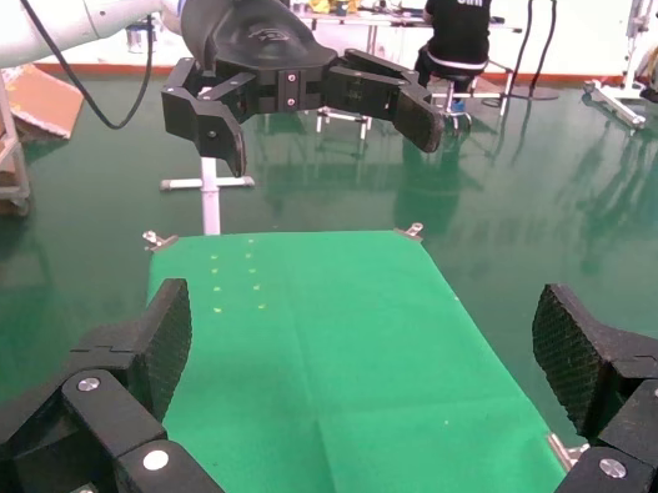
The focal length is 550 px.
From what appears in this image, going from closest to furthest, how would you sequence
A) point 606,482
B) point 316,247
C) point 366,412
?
point 606,482, point 366,412, point 316,247

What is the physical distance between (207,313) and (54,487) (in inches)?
36.38

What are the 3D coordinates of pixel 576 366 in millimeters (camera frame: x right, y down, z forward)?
(57, 28, 125)

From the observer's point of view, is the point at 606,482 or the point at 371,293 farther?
the point at 371,293

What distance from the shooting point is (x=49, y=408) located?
0.10m

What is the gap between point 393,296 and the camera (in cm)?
103.0

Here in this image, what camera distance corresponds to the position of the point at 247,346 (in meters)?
0.92

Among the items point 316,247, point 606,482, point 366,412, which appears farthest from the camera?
point 316,247

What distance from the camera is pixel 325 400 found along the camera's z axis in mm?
815

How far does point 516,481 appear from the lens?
693 mm

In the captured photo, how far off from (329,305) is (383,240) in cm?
25.5

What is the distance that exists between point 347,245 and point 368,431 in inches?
19.78

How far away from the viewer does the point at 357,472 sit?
0.71 m

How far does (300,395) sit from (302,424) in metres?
0.06

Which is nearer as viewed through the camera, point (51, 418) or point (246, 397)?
point (51, 418)

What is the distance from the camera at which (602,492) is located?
0.251 feet

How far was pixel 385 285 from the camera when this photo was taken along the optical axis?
106.2cm

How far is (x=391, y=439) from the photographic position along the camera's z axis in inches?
29.56

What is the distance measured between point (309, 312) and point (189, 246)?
0.36 metres

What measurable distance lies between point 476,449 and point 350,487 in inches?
7.25

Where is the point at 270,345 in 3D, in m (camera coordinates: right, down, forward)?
(-0.100, 0.168, 0.923)

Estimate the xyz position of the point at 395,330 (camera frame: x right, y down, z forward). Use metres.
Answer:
(0.116, 0.147, 0.951)

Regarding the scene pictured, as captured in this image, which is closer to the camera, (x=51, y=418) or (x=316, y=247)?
(x=51, y=418)
